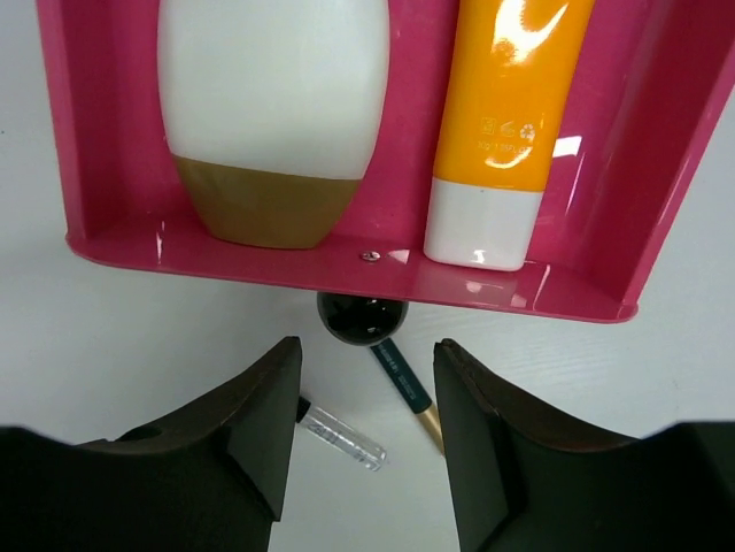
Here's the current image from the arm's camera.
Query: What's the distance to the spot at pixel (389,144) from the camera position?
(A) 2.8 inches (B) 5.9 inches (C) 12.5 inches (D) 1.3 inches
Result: B
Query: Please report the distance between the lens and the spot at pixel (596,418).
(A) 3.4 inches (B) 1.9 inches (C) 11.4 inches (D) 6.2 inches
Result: C
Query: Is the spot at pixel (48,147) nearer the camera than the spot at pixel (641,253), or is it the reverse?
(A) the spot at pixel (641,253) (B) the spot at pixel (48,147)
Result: A
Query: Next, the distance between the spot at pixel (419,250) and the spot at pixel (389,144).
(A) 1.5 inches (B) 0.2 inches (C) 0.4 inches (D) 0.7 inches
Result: A
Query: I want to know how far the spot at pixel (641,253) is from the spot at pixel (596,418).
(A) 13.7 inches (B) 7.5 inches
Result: B
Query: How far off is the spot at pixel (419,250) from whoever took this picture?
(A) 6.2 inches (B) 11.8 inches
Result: A
